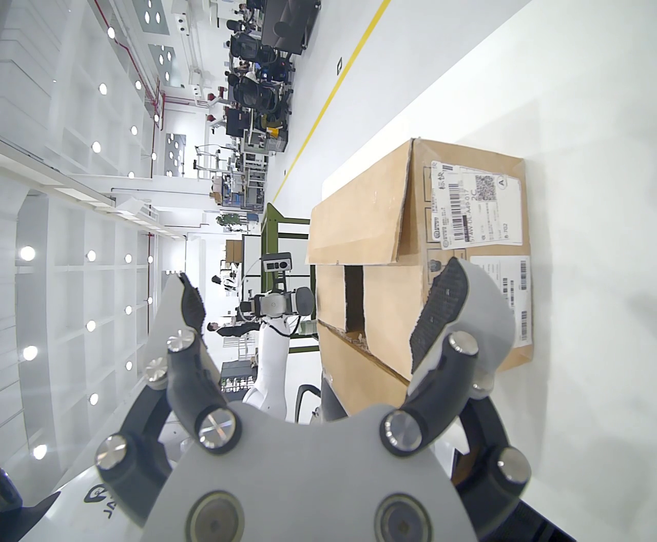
- Work out how far point (x=360, y=96) is from the camera's viewpoint. Give it in meters.
- 1.99 meters
- Work out how far point (x=90, y=405) is from the camera's viewpoint. Give it in meters.
- 4.43 meters
- Work out how far point (x=155, y=277) is from the camera's viewpoint. Give it in meters.
- 6.58 meters
- Work out how far point (x=221, y=49) is from the camera's viewpoint. Give it in meters.
- 4.79 meters
- Work out how far point (x=151, y=240) is from the camera's viewpoint. Give it in meters.
- 6.62 meters
- Work out how far point (x=146, y=279) is from the camera's viewpoint. Give it in meters.
- 6.51 meters
